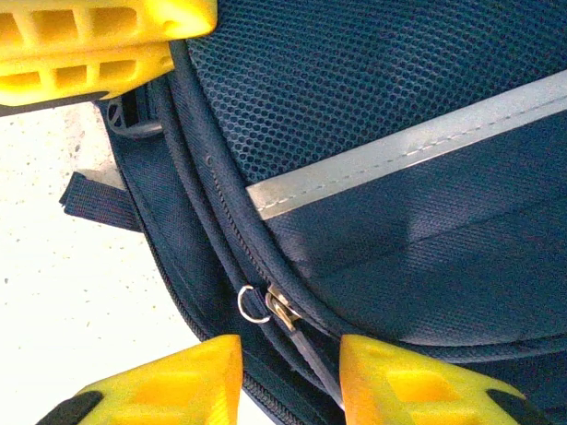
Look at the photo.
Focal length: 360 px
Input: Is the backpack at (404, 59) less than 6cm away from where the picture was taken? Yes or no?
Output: no
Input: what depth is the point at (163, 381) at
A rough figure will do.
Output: 7cm
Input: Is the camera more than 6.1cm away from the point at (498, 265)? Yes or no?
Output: yes
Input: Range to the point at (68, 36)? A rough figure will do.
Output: 8cm
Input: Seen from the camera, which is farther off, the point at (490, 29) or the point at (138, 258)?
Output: the point at (138, 258)
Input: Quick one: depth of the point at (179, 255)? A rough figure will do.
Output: 14cm
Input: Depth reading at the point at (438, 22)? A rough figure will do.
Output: 9cm
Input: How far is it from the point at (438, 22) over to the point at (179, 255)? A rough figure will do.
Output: 12cm
